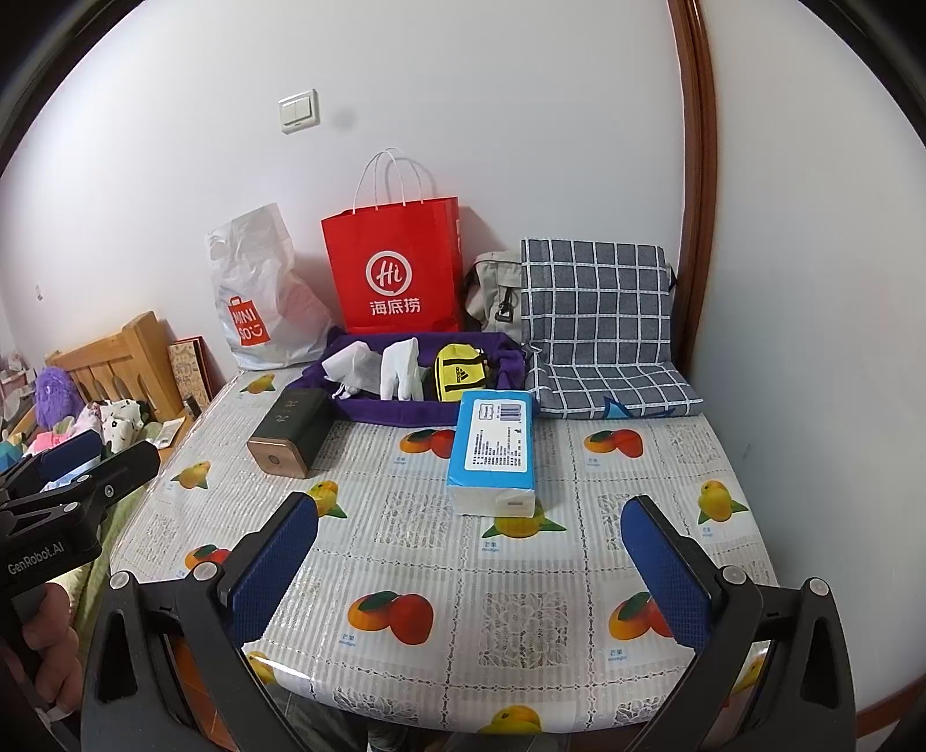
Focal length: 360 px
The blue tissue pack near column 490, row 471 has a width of 86 millimetres.
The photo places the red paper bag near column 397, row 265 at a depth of 585 millimetres.
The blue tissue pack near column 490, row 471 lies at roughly 355 millimetres from the camera.
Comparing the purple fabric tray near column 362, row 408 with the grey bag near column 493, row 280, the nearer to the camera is the purple fabric tray.
